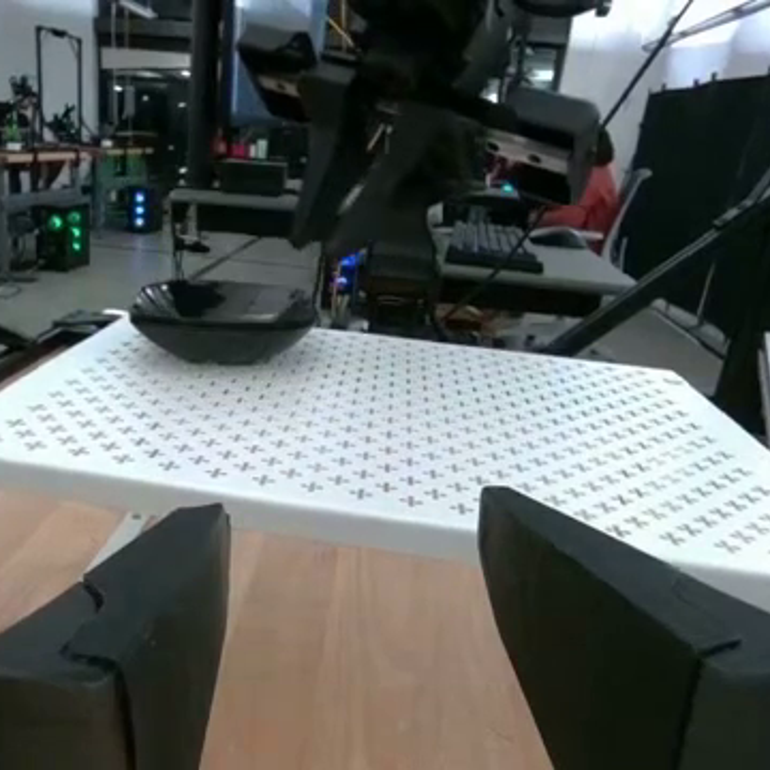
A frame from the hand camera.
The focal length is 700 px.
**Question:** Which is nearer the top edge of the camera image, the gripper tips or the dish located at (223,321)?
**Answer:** the dish located at (223,321)

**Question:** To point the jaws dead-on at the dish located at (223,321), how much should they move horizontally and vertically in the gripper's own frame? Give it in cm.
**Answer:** 4.0 cm to the left; 2.7 cm down

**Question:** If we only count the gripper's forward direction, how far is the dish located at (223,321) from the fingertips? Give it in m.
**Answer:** about 0.229 m

